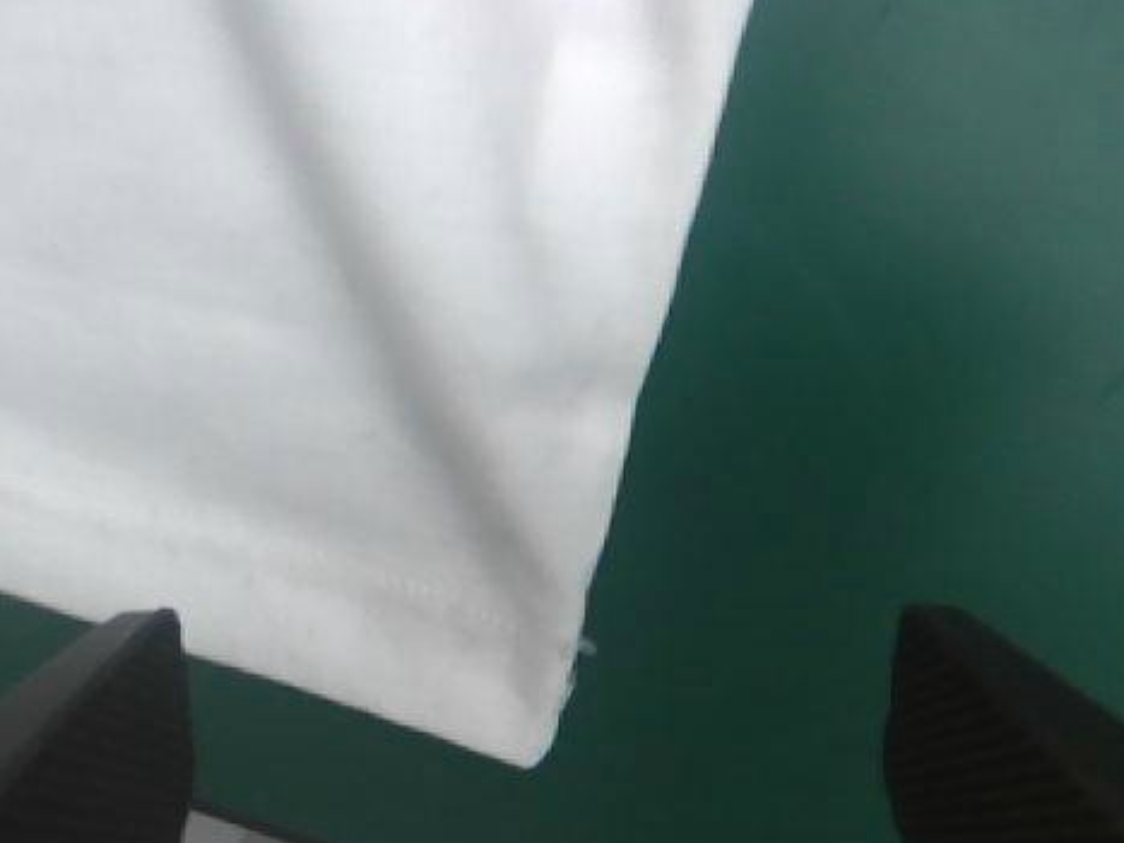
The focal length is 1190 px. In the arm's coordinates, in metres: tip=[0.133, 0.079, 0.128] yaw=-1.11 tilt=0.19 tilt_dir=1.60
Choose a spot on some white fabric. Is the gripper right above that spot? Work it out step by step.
White fabric: at (222, 213)
Where the gripper would land: (592, 497)
Gap right in the image ≈ -0.054 m
Gap up in the image ≈ 0.040 m
Image right, in the arm's axes = (cos(yaw), sin(yaw)) = (cos(-1.11), sin(-1.11)) = (0.445, -0.896)
Image up, in the arm's axes = (-sin(yaw), cos(yaw)) = (0.896, 0.445)
Move = gap right × image right + gap up × image up = -0.054 × (0.445, -0.896) + 0.040 × (0.896, 0.445) = (0.012, 0.066) m
Goal = tip + move = (0.133, 0.079) + (0.012, 0.066) = (0.145, 0.145) m
Distance to move = √(0.012² + 0.066²) = 0.067 m
Lined up (within 0.02 m)? 0.067 ≥ 0.02, so no
